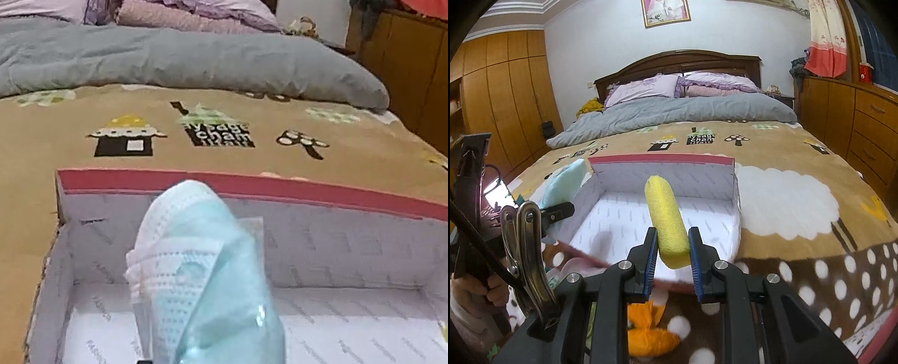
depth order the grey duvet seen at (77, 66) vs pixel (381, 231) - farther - The grey duvet seen at (77, 66)
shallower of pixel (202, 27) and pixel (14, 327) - Pixel (14, 327)
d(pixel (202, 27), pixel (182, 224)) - 1365 mm
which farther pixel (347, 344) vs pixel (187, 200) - Pixel (347, 344)
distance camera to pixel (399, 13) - 1772 mm
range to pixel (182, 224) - 116 mm
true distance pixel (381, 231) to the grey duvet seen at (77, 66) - 719 mm
